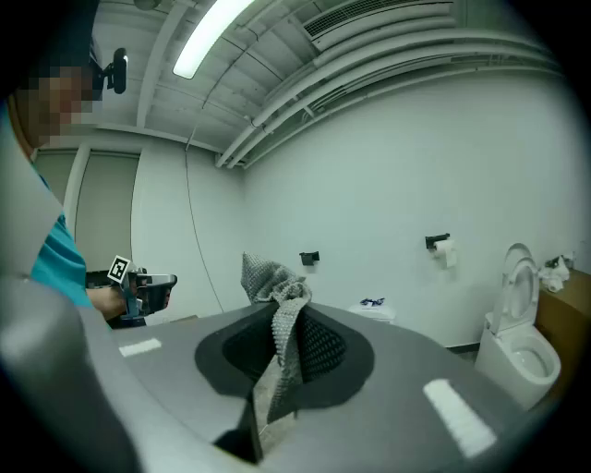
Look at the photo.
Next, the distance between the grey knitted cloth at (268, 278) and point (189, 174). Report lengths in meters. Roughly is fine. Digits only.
2.14
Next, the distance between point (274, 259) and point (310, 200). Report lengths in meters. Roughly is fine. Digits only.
0.89
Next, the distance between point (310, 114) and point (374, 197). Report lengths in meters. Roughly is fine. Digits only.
1.11
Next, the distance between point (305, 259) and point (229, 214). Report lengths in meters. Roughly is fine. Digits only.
1.30
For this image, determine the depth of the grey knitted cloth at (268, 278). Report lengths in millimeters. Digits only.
109
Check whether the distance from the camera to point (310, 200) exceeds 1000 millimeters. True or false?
true
